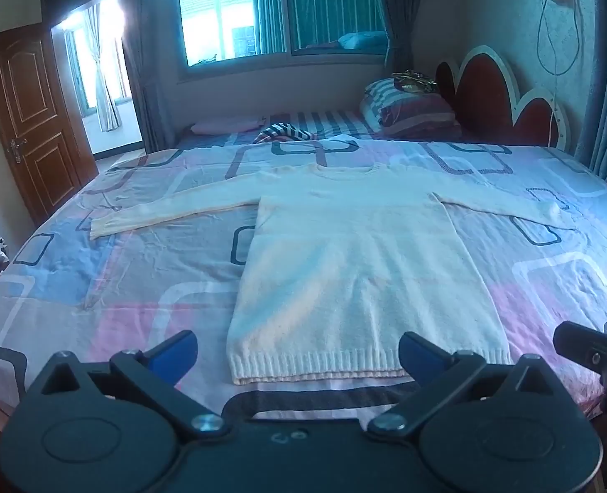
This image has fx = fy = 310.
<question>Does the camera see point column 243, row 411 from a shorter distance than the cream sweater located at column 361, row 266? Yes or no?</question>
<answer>Yes</answer>
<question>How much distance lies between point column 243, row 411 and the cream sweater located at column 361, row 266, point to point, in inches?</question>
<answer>10.4</answer>
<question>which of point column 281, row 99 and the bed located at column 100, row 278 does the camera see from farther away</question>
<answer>point column 281, row 99</answer>
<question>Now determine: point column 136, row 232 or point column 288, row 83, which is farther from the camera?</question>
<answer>point column 288, row 83</answer>
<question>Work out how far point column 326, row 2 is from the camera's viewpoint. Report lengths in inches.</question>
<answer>84.1</answer>
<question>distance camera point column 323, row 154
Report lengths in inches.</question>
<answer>32.3</answer>
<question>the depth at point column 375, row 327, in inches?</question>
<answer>14.2</answer>
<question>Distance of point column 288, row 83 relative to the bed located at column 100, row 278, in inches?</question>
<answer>82.5</answer>
